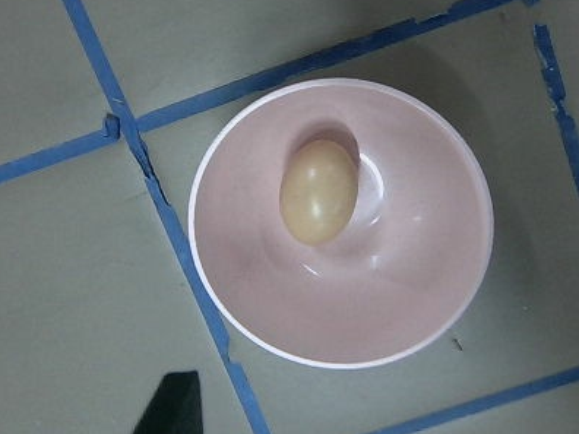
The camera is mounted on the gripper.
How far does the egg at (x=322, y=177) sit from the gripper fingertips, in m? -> ~0.211 m
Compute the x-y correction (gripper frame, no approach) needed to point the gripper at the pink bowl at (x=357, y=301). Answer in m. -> 0.009 m left / 0.054 m down
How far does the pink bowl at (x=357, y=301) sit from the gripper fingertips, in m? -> ~0.220 m
